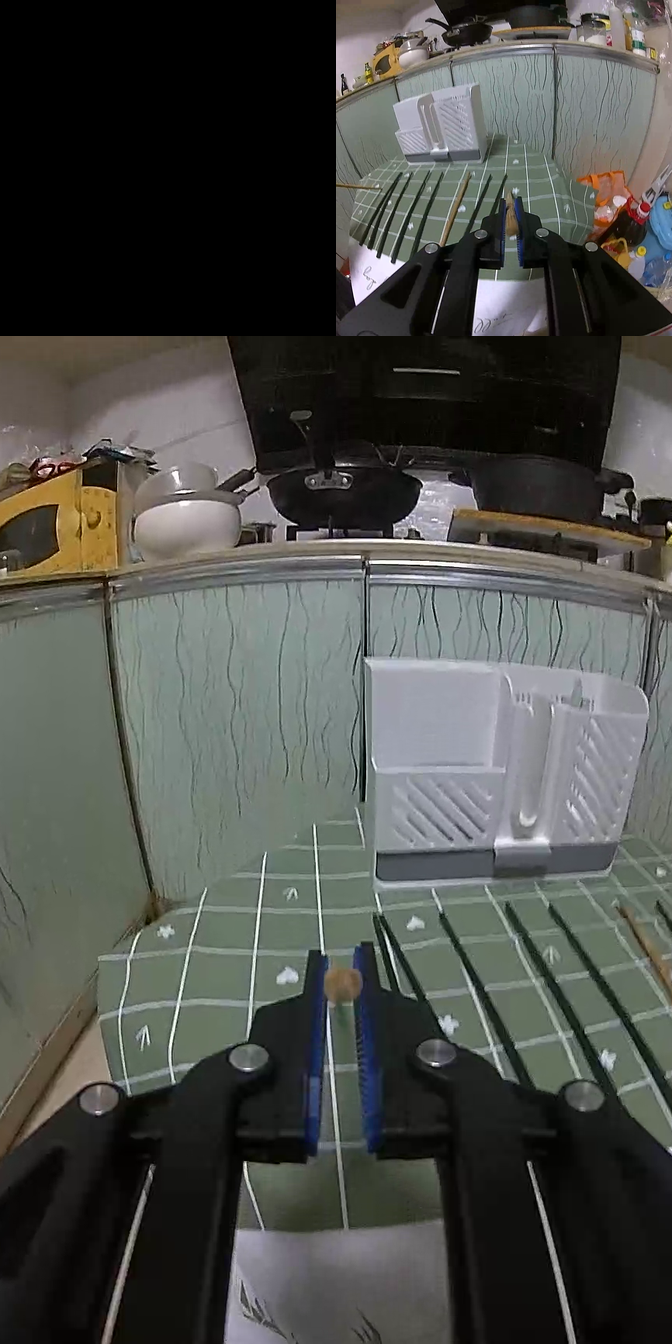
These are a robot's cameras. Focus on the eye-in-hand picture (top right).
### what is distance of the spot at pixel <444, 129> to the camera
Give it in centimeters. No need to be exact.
about 34cm

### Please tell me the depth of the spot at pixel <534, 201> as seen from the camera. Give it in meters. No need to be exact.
about 0.28m

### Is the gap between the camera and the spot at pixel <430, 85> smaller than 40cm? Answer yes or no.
no

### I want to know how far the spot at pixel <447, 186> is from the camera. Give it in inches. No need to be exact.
about 13in

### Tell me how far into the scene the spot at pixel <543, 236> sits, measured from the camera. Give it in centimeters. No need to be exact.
about 8cm

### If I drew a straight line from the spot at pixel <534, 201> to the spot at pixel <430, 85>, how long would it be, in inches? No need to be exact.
about 30in

